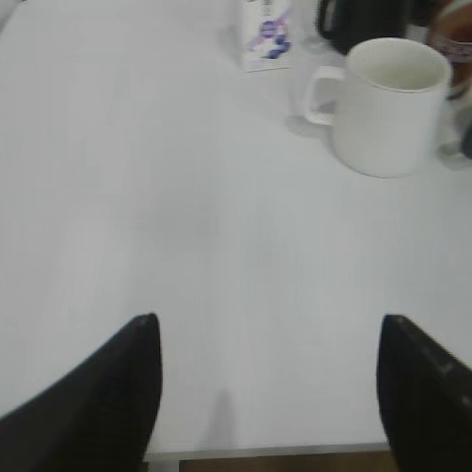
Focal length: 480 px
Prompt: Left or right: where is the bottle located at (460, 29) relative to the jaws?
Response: right

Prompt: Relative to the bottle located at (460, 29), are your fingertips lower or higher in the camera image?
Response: lower

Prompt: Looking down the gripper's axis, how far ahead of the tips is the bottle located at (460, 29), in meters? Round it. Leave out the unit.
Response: 0.39

